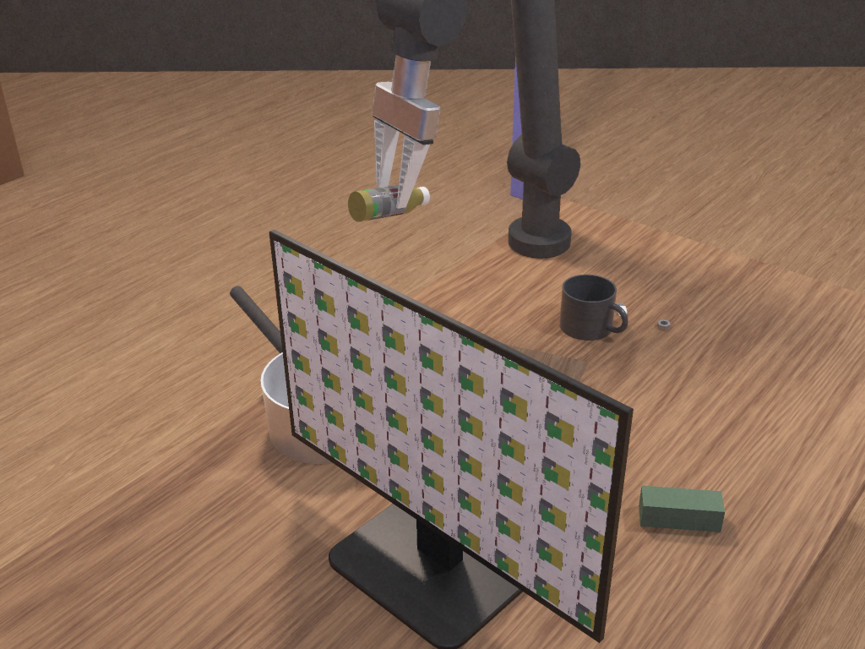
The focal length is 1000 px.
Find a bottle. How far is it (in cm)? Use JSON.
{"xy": [383, 203], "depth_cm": 158.6}
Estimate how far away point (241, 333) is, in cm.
282.5
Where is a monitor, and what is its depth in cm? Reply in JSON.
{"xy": [450, 454], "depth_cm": 110.1}
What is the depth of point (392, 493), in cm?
122.3
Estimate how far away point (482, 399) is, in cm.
102.1
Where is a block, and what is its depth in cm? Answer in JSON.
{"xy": [681, 509], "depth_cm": 127.6}
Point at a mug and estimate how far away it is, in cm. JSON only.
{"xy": [590, 313], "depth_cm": 162.9}
